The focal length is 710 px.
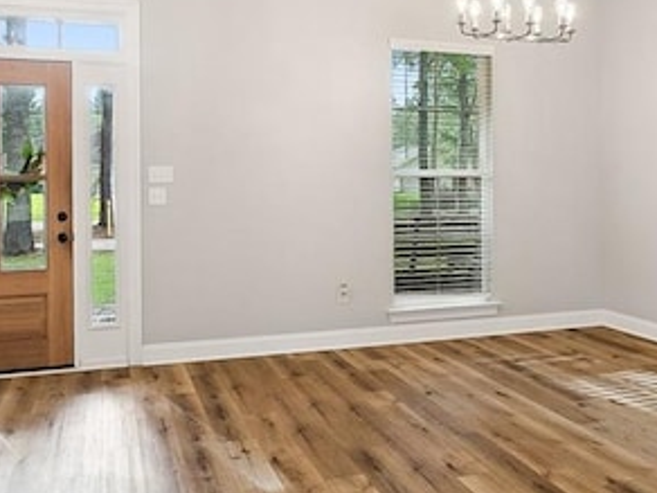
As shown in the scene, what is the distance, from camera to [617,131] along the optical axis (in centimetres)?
592

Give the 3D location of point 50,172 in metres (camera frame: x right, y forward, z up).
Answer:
(-1.85, 4.79, 0.51)

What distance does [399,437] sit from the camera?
3.68m

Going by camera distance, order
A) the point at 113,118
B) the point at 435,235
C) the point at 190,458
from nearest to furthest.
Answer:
the point at 190,458, the point at 113,118, the point at 435,235

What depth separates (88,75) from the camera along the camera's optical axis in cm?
479

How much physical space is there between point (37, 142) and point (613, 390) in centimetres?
401

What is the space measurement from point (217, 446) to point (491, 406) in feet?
5.16

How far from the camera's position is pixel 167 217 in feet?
16.5

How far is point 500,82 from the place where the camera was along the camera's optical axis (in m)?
5.78

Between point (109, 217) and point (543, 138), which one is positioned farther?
point (543, 138)

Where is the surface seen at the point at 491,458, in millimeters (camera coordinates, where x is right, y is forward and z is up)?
(763, 3414, -964)

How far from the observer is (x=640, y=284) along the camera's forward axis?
19.1ft

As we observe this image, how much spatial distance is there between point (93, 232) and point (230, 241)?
94 centimetres

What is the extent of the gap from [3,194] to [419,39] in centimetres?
324

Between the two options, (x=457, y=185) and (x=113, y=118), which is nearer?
(x=113, y=118)

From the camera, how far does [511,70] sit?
228 inches

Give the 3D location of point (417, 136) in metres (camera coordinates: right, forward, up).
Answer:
(0.73, 5.70, 0.91)

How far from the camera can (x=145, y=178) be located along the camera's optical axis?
495 centimetres

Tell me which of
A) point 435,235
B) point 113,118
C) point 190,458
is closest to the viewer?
point 190,458

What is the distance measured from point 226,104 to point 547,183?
2.82 meters

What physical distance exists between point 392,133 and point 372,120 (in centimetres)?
21

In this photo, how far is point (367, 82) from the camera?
5.42 metres

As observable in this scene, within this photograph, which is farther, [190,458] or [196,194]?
[196,194]
